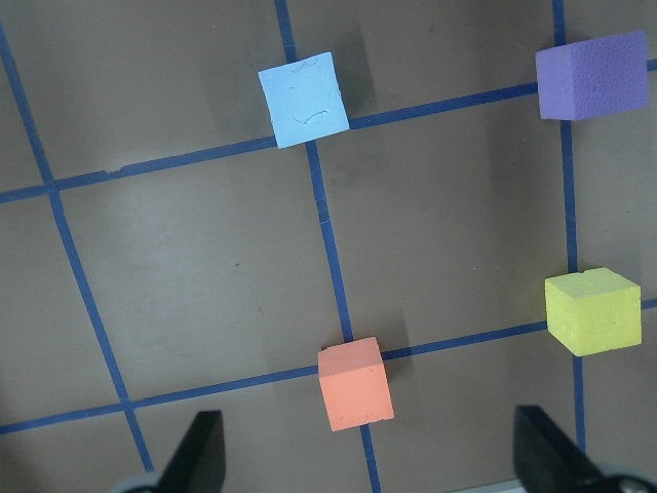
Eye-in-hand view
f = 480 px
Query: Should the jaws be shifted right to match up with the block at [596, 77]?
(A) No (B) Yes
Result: (B)
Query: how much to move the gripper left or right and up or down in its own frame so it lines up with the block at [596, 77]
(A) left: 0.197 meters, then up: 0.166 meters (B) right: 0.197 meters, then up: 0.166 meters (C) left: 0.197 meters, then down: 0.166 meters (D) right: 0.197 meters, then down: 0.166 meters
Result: (B)
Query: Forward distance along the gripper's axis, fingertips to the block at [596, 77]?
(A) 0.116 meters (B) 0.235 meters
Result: (B)
